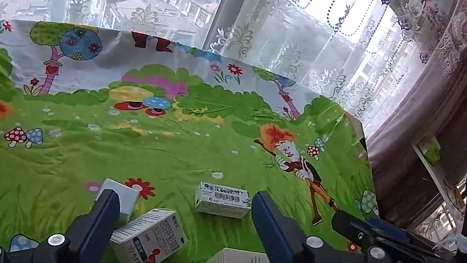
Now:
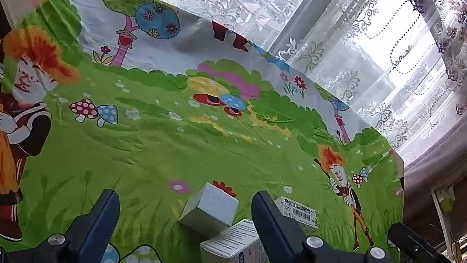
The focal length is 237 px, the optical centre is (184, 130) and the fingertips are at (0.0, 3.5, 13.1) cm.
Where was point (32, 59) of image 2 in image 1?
out of view
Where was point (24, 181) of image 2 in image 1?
out of view
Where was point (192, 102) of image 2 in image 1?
[112, 111]
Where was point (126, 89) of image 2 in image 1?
[51, 113]
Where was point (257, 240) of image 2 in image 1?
[154, 226]
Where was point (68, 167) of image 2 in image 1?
[3, 184]
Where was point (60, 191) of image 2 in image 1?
out of view
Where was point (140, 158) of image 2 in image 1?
[61, 168]
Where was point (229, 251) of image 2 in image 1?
[125, 237]
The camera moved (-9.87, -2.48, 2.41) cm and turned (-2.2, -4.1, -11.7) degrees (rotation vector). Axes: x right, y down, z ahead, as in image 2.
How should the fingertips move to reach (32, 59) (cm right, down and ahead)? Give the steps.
Same point in image 1: out of view, so can't triangulate
Depth by eye ≈ 25.6 cm
Right of the camera ≈ -20.0 cm
Down from the camera ≈ -9.3 cm
Offset = (right, down, depth) − fingertips = (-20.0, -9.3, 25.6) − (0.0, 3.5, 13.1) = (-20.0, -12.8, 12.5) cm
Would the fingertips close on that exact spot? no
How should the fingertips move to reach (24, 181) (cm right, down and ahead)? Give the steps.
Same point in image 1: out of view, so can't triangulate
Depth by eye ≈ 19.1 cm
Right of the camera ≈ -15.8 cm
Down from the camera ≈ 5.0 cm
Offset = (right, down, depth) − fingertips = (-15.8, 5.0, 19.1) − (0.0, 3.5, 13.1) = (-15.8, 1.5, 6.0) cm
Would the fingertips close on that exact spot? no
